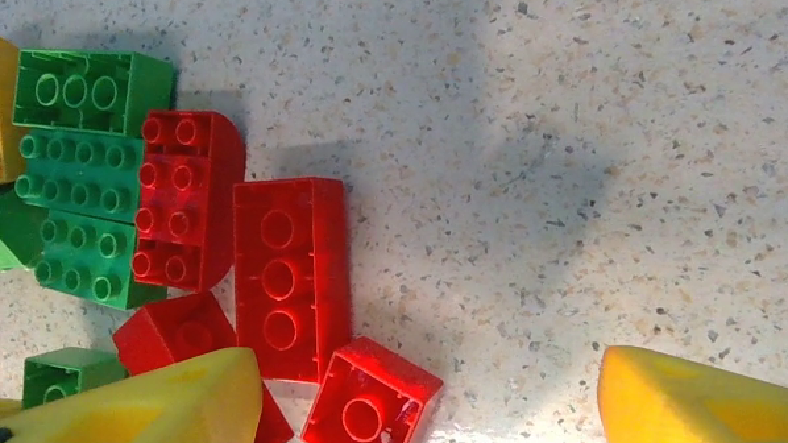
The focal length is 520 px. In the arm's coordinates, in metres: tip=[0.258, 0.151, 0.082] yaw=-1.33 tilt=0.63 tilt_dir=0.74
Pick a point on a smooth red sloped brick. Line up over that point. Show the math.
Smooth red sloped brick: pixel (376, 402)
Spot straight below the gripper: (506, 312)
Offset right in the image ≈ -0.035 m
Offset up in the image ≈ -0.024 m
Image right, in the arm's axes = (cos(yaw), sin(yaw)) = (cos(-1.33), sin(-1.33)) = (0.238, -0.971)
Image up, in the arm's axes = (-sin(yaw), cos(yaw)) = (0.971, 0.238)
Move = offset right × image right + offset up × image up = -0.035 × (0.238, -0.971) + (-0.024) × (0.971, 0.238) = (-0.032, 0.028) m
New position = tip + move = (0.258, 0.151) + (-0.032, 0.028) = (0.226, 0.179) m
Length of the move = √((-0.032)² + 0.028²) = 0.043 m
Already lined up (within 0.02 m)? 0.043 ≥ 0.02, so no
